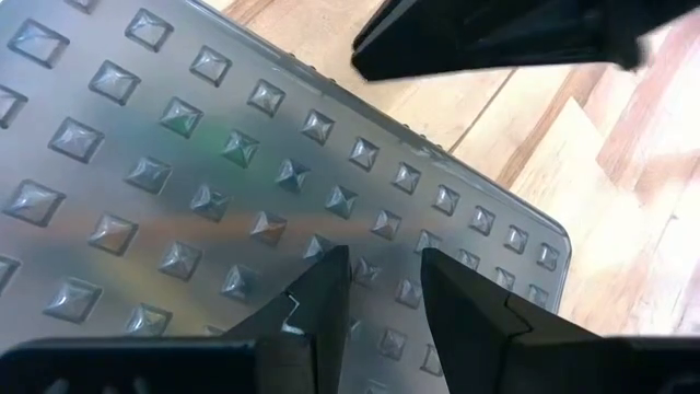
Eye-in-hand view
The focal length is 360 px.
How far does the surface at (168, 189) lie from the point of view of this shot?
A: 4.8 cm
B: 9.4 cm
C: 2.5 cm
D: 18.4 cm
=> B
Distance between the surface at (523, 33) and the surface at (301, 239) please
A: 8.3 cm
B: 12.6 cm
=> A
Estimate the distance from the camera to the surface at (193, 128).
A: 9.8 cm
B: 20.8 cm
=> A
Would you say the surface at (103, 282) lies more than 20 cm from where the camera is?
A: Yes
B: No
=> B
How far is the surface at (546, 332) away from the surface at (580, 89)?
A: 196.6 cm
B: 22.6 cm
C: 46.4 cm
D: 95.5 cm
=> B
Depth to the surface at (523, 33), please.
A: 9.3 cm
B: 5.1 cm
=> A
